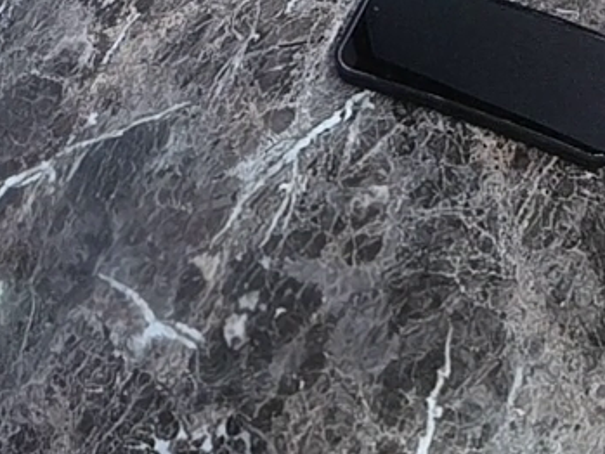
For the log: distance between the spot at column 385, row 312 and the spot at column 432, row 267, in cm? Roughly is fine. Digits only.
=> 3
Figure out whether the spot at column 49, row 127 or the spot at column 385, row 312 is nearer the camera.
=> spot at column 385, row 312
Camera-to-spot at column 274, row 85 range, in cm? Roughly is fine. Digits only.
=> 32
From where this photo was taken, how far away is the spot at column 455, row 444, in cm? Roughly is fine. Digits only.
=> 23
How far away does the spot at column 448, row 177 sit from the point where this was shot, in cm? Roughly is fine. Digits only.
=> 28
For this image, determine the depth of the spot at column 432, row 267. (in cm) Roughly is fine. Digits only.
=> 26
